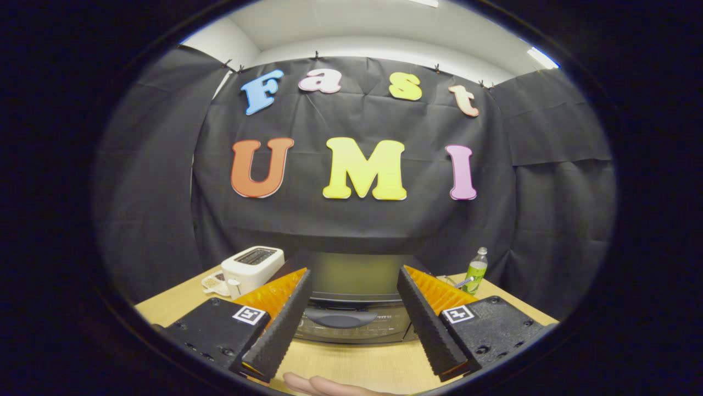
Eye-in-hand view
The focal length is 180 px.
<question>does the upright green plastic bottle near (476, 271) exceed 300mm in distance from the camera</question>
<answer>Yep.</answer>
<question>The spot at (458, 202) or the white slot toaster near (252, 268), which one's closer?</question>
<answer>The white slot toaster near (252, 268) is nearer.</answer>
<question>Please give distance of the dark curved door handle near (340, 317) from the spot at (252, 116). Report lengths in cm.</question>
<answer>Roughly 97.0cm.</answer>
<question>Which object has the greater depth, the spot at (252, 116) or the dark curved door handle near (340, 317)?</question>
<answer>The spot at (252, 116), I'd say.</answer>
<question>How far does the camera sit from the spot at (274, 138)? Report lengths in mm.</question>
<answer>I'd estimate 686mm.</answer>
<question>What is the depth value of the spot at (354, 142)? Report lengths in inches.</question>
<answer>Roughly 28.7in from the viewpoint.</answer>
